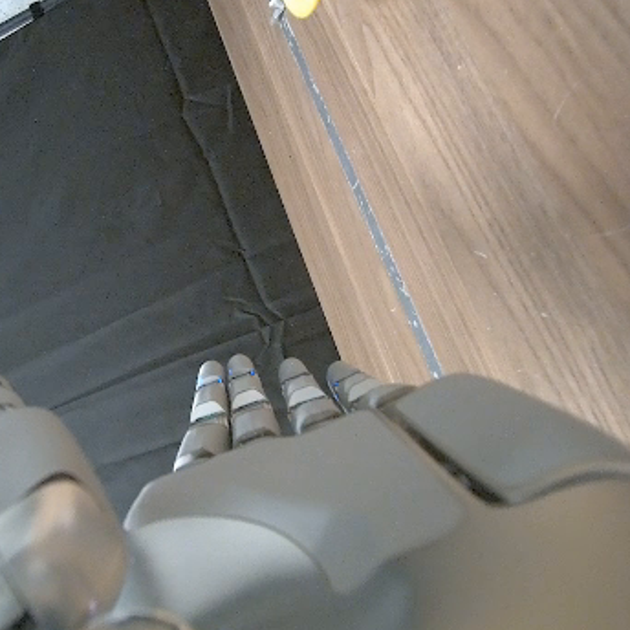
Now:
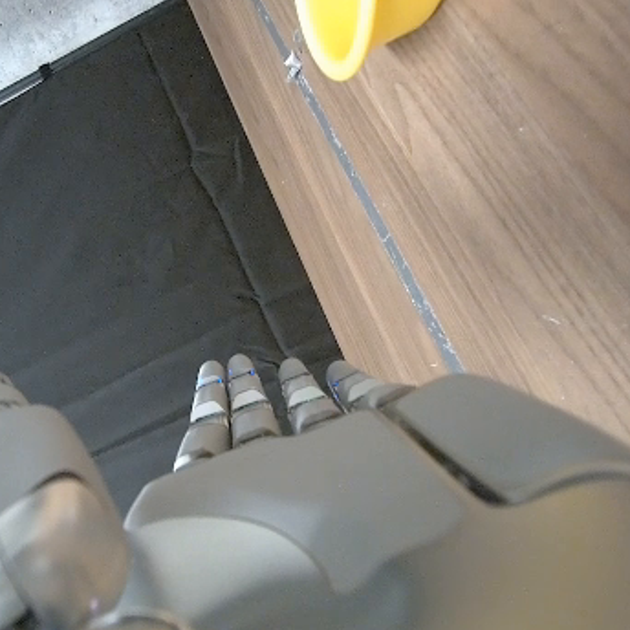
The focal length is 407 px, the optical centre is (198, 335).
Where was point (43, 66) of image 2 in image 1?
[33, 5]
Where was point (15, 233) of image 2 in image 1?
[5, 179]
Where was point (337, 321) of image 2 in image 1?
[318, 275]
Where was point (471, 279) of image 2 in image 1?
[421, 221]
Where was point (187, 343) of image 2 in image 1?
[172, 293]
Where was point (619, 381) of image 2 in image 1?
[528, 308]
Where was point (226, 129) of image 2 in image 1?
[218, 77]
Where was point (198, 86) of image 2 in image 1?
[192, 31]
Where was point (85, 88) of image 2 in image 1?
[76, 30]
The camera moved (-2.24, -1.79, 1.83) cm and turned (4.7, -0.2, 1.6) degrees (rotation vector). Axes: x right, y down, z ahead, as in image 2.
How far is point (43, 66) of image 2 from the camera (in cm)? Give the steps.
In image 1: (33, 5)
Lens distortion: small, but non-square pixels can throw off triangulation
Depth by eye ≈ 91.3 cm
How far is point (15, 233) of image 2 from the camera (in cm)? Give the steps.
In image 1: (5, 179)
Lens distortion: small, but non-square pixels can throw off triangulation
Depth by eye ≈ 77.0 cm
